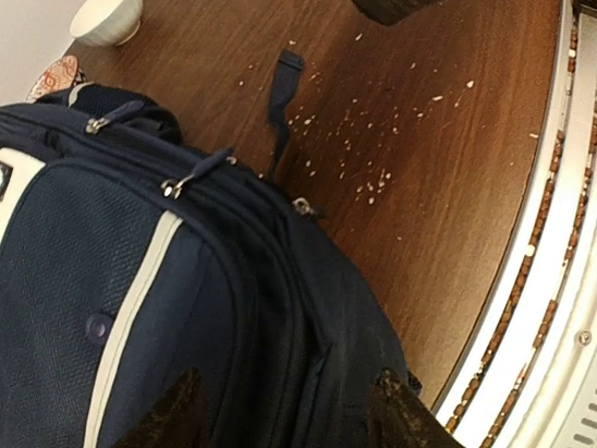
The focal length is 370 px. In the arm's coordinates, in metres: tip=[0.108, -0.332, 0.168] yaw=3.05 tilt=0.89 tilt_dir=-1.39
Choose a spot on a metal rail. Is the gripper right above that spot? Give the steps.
Metal rail: pixel (569, 285)
Spot straight below the gripper: (361, 365)
Error right in the image ≈ 0.152 m
Error up in the image ≈ 0.037 m
Image right, in the arm's axes = (cos(yaw), sin(yaw)) = (cos(3.05), sin(3.05)) = (-0.996, 0.091)
Image up, in the arm's axes = (-sin(yaw), cos(yaw)) = (-0.091, -0.996)
Move = error right × image right + error up × image up = 0.152 × (-0.996, 0.091) + 0.037 × (-0.091, -0.996) = (-0.155, -0.023) m
New position = tip + move = (0.108, -0.332) + (-0.155, -0.023) = (-0.047, -0.355) m
Distance to move = √((-0.155)² + (-0.023)²) = 0.157 m
Lined up (within 0.02 m)? 0.157 ≥ 0.02, so no
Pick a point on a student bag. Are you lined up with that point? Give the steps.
Student bag: pixel (89, 285)
Spot straight below the gripper: (361, 365)
Error right in the image ≈ -0.111 m
Error up in the image ≈ 0.037 m
Image right, in the arm's axes = (cos(yaw), sin(yaw)) = (cos(3.05), sin(3.05)) = (-0.996, 0.091)
Image up, in the arm's axes = (-sin(yaw), cos(yaw)) = (-0.091, -0.996)
Move = error right × image right + error up × image up = -0.111 × (-0.996, 0.091) + 0.037 × (-0.091, -0.996) = (0.107, -0.047) m
New position = tip + move = (0.108, -0.332) + (0.107, -0.047) = (0.215, -0.379) m
Distance to move = √(0.107² + (-0.047)²) = 0.117 m
Lined up (within 0.02 m)? 0.117 ≥ 0.02, so no
